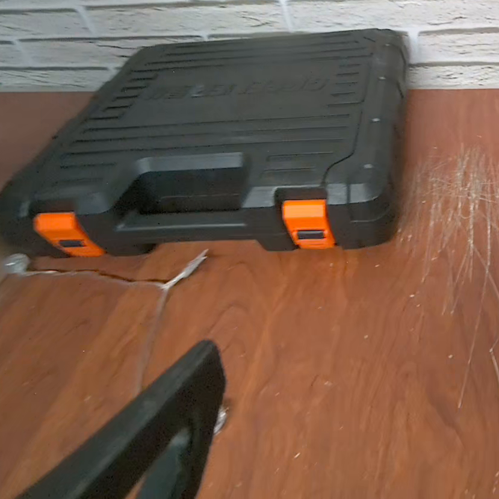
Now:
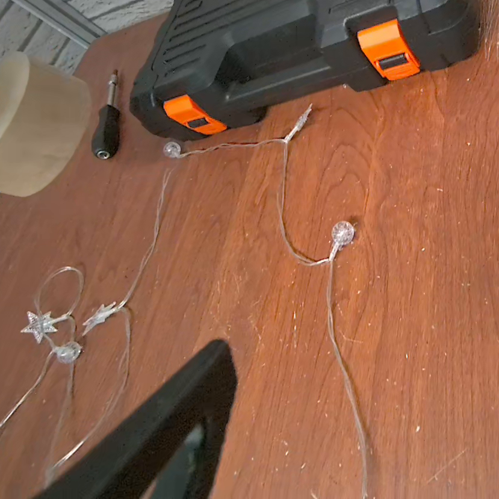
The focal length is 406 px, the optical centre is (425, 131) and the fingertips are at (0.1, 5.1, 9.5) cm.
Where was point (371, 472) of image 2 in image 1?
out of view
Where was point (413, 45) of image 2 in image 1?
[334, 226]
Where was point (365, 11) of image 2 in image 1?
[297, 186]
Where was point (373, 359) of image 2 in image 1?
out of view
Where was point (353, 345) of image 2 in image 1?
out of view
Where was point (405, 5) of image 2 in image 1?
[336, 192]
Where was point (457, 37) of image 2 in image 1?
[376, 228]
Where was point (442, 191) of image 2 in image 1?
[329, 386]
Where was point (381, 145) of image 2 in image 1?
[277, 317]
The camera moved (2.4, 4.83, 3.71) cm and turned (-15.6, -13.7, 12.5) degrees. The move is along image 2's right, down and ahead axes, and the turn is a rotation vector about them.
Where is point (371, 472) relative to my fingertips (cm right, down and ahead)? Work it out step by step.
In image 1: out of view, so can't triangulate
Estimated depth ≈ 23.4 cm
Right of the camera ≈ -3.1 cm
Down from the camera ≈ 18.4 cm
From the fingertips = (right, down, depth) - fingertips = (-3.1, 18.4, 23.4) - (0.1, 5.1, 9.5) = (-3.2, 13.3, 13.9) cm
Between the fingers? no
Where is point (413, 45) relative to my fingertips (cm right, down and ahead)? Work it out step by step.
In image 1: (334, 226)
Lens distortion: small, but non-square pixels can throw off triangulation
Estimated depth ≈ 32.2 cm
Right of the camera ≈ -0.9 cm
Down from the camera ≈ -6.4 cm
From the fingertips = (right, down, depth) - fingertips = (-0.9, -6.4, 32.2) - (0.1, 5.1, 9.5) = (-1.0, -11.5, 22.7) cm
Between the fingers? no
